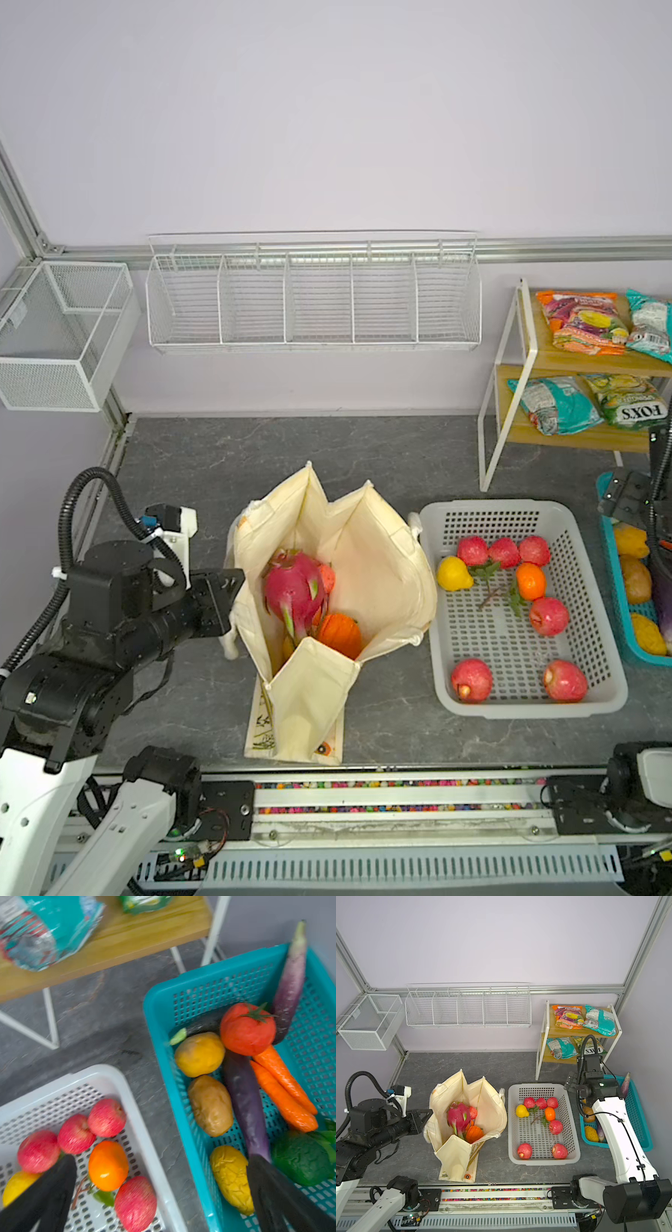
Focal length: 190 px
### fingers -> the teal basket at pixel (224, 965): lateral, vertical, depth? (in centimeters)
Right 9.7 cm, up 7.6 cm, forward 24.2 cm

